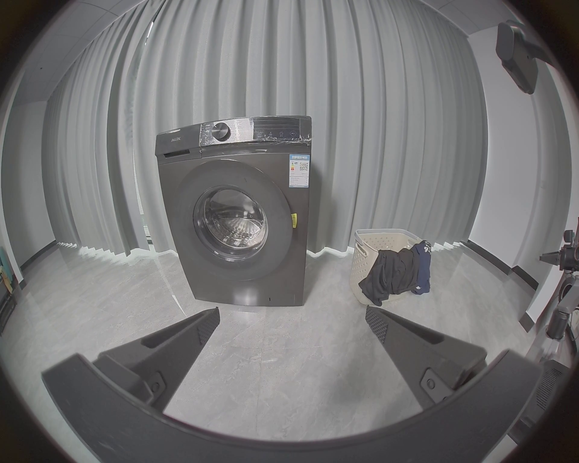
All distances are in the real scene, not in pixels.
The spot at pixel (326, 212) to the spot at pixel (327, 137), how far? Roughly is fine.
=> approx. 522 mm
Where along the depth axis is the spot at pixel (271, 109), counting from the camera? Roughly is fine.
=> approx. 850 mm
Okay, the spot at pixel (200, 155) versus the spot at pixel (333, 256): which one's closer to the camera?
=> the spot at pixel (200, 155)
Depth reading at the spot at pixel (327, 137)? Roughly is fine.
=> approx. 896 mm
Estimate how far the spot at pixel (285, 171) lies from the spot at pixel (333, 256) in the physical scene. Roughly is fine.
=> approx. 922 mm
Which is at a greater distance from the camera, the spot at pixel (285, 171) or the spot at pixel (402, 291)?
=> the spot at pixel (402, 291)
